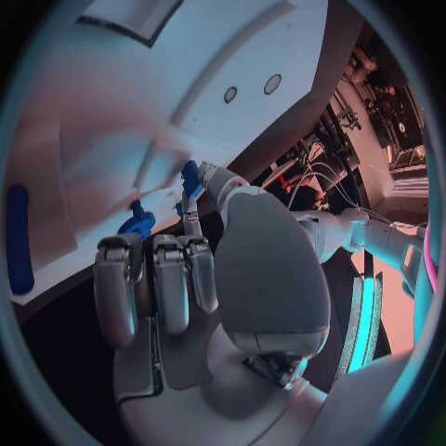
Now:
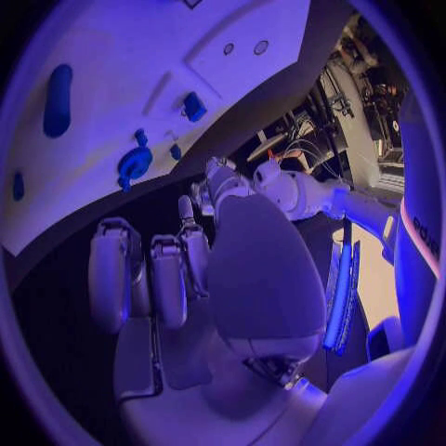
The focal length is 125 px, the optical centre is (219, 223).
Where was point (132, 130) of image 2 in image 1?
[125, 203]
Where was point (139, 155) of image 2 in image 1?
[139, 223]
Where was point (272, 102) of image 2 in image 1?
[283, 138]
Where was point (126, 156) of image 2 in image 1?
[125, 224]
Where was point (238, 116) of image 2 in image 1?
[247, 160]
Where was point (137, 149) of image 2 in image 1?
[136, 216]
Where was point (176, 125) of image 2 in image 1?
[177, 187]
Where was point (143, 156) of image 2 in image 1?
[143, 223]
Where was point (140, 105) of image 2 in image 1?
[128, 181]
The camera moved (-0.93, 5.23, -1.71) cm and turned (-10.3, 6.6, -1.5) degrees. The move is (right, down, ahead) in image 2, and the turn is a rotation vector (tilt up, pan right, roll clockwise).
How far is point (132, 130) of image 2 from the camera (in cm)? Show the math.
In image 1: (125, 203)
Lens distortion: too large to triangulate
Estimated depth ≈ 11.7 cm
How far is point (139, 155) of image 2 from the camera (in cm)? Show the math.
In image 1: (139, 223)
Lens distortion: too large to triangulate
Estimated depth ≈ 15.6 cm
